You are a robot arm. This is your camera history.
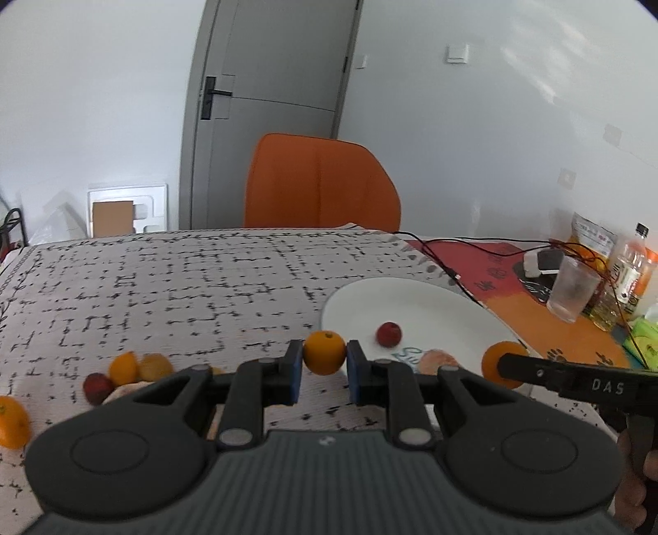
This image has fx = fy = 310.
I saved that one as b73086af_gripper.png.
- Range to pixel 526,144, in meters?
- Approx. 0.723 metres.
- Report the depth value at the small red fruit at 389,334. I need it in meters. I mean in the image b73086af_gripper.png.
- Approx. 0.281 metres.
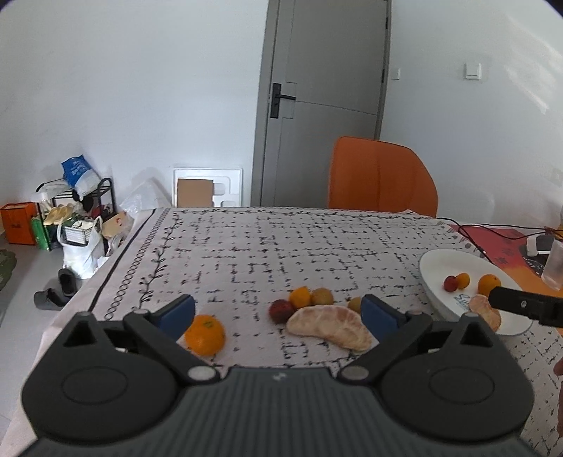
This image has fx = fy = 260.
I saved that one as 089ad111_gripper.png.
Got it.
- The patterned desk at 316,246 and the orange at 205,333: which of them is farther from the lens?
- The patterned desk.
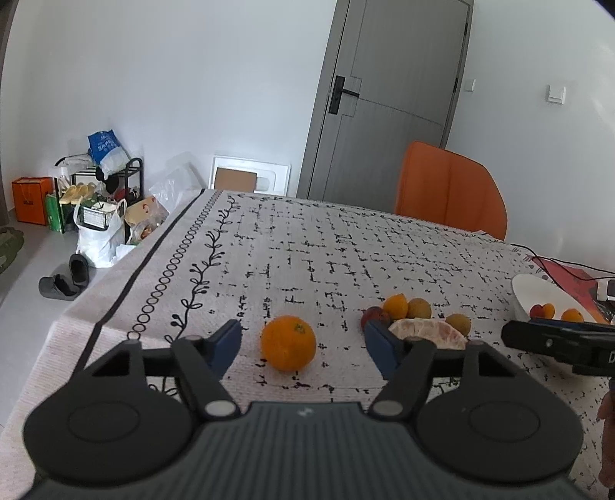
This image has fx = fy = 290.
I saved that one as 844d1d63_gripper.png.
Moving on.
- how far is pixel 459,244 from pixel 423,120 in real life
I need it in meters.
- Approx. 1.442 metres.
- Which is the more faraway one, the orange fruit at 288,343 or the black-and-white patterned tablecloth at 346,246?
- The black-and-white patterned tablecloth.
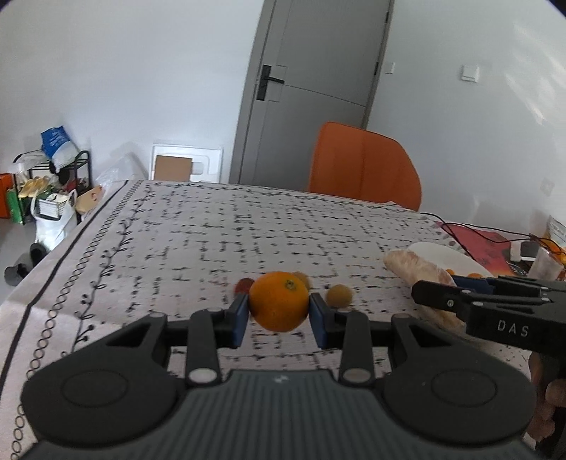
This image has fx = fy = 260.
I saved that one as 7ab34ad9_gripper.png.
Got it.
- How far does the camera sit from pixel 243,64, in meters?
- Approx. 1.353 metres.
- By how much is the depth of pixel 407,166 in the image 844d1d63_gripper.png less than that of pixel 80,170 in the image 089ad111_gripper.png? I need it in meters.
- 0.627 metres.
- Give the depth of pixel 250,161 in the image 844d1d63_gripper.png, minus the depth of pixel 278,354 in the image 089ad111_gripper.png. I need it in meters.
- 1.374 metres.
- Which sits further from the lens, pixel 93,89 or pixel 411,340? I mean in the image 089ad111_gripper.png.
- Pixel 93,89.
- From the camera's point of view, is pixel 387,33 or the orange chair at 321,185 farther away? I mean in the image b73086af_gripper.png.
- Pixel 387,33.
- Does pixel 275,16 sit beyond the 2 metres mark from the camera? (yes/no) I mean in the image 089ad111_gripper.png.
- No.
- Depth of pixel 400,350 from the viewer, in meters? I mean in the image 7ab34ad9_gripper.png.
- Approx. 0.074 metres.
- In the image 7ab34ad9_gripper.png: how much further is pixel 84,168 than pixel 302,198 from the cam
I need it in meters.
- Approx. 0.850 metres.
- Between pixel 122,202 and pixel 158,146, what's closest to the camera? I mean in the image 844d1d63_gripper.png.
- Pixel 122,202.
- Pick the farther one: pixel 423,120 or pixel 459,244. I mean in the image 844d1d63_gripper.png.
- Pixel 423,120.
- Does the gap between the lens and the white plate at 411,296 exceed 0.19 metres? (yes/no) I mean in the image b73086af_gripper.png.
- Yes.
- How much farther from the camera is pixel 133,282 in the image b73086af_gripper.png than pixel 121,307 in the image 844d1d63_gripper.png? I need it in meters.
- 0.106 metres.
